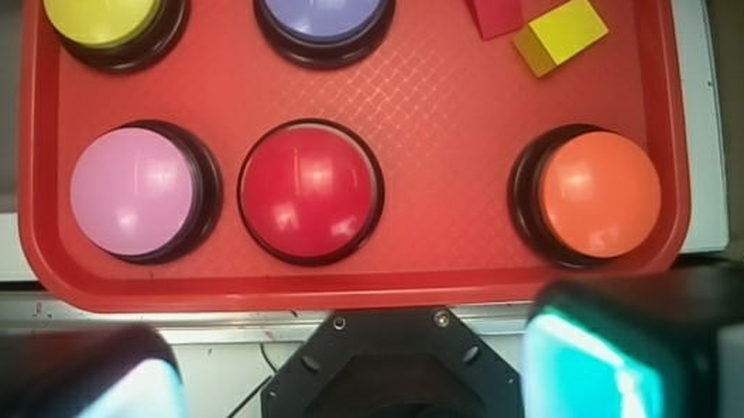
Prompt: How wide does the cube at (561, 33) measure?
Response: roughly 3.0 centimeters

Prompt: How far does the cube at (561, 33) lie from the point of view of this shot?
Response: roughly 27.8 centimeters

